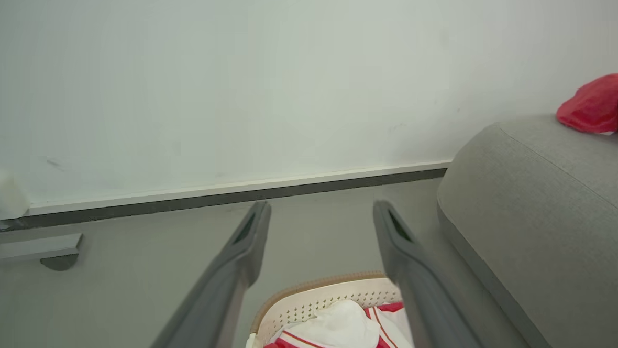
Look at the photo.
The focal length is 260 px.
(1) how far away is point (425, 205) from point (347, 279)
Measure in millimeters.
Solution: 474 millimeters
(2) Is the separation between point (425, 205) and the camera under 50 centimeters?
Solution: No
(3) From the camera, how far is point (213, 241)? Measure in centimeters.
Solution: 63.9 centimeters
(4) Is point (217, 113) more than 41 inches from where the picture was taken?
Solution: No
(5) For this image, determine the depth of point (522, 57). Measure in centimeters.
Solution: 69.0 centimeters
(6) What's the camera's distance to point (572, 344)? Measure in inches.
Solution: 13.4 inches
